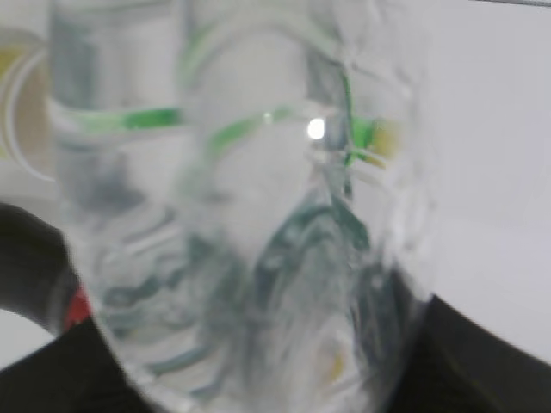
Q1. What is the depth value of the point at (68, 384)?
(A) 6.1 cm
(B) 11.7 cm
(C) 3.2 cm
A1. A

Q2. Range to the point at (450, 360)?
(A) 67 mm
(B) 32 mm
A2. A

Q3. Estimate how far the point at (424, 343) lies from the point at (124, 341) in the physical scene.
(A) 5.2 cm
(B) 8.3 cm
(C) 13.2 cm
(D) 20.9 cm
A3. A

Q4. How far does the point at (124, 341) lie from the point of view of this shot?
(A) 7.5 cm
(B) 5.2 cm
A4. A

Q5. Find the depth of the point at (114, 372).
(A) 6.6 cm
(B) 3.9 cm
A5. A

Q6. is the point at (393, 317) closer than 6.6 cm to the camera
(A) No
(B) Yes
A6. A

